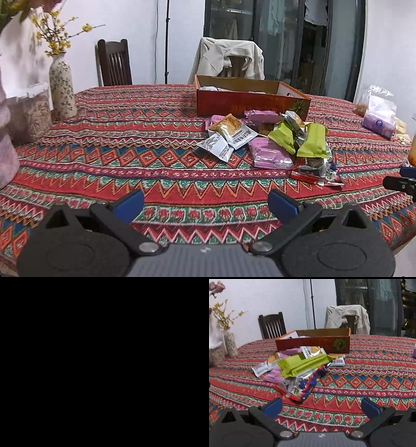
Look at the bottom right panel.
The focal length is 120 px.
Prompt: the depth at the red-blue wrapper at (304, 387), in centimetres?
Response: 25.8

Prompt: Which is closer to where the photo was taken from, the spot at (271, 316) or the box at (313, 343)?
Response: box at (313, 343)

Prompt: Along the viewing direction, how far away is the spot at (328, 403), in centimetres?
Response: 22.8

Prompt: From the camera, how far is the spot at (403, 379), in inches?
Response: 9.9

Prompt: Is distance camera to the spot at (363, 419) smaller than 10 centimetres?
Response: nope

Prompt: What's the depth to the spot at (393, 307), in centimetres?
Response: 186.2

